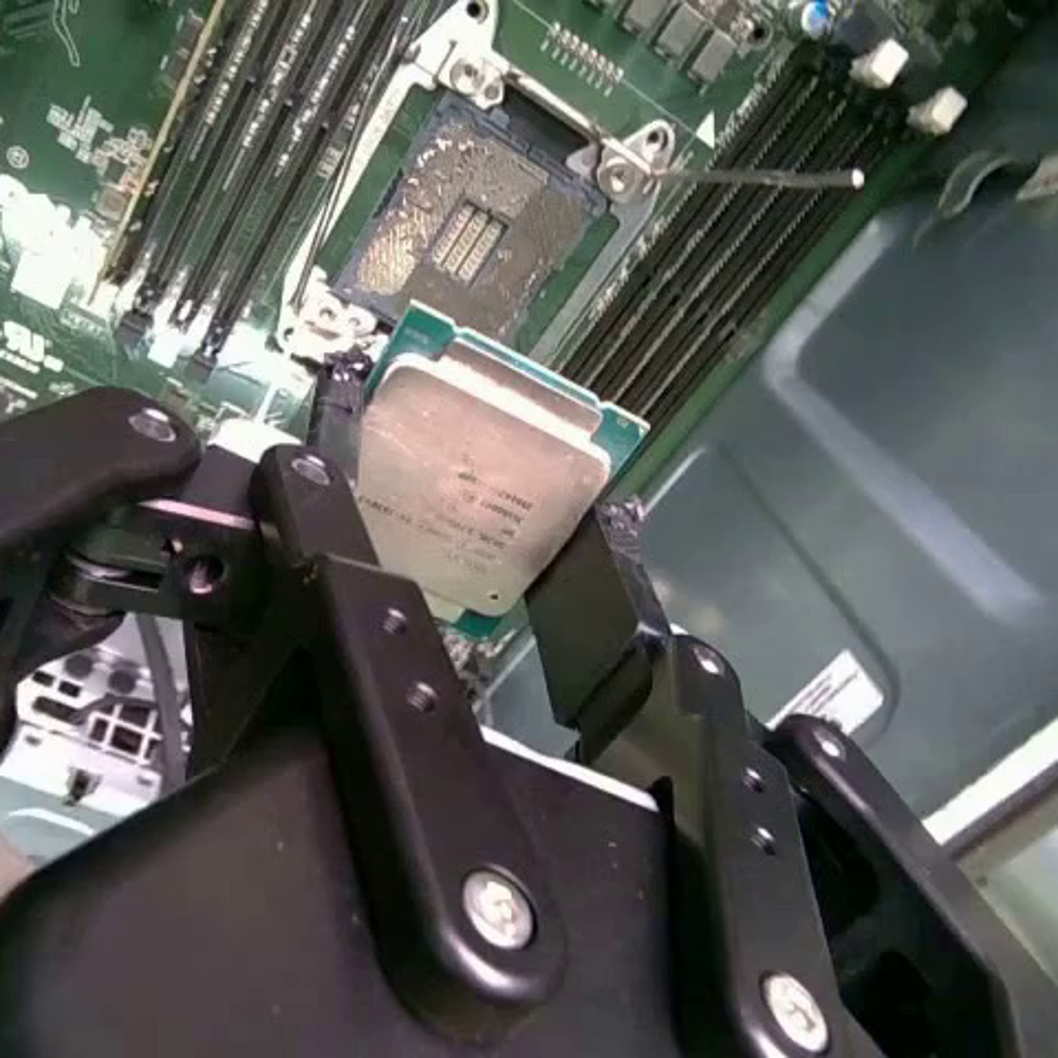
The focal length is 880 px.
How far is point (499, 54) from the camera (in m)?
0.211
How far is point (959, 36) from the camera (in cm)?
21.3
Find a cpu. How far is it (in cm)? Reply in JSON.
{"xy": [479, 477], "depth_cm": 14.7}
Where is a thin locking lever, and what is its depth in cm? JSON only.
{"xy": [818, 179], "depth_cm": 16.7}
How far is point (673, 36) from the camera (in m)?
0.205
